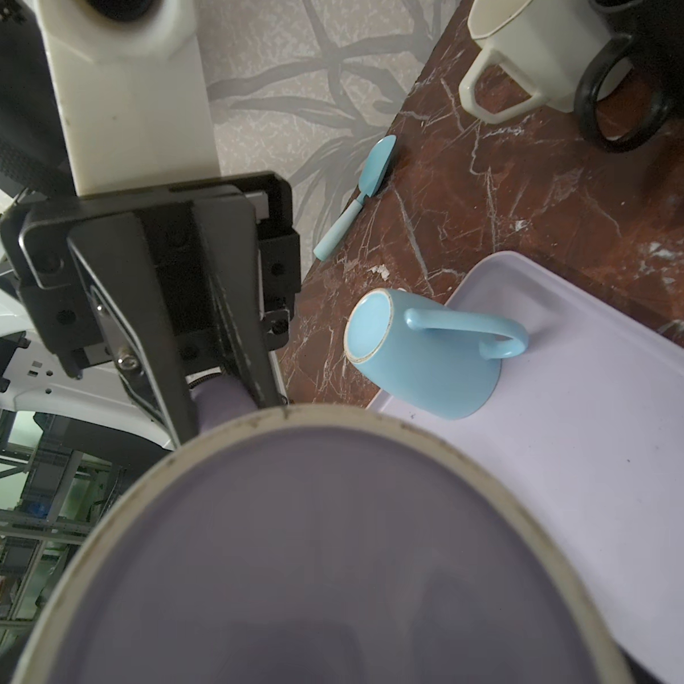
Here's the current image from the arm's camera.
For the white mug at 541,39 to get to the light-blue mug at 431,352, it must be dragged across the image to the left.
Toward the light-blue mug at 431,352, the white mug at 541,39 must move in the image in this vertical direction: down.
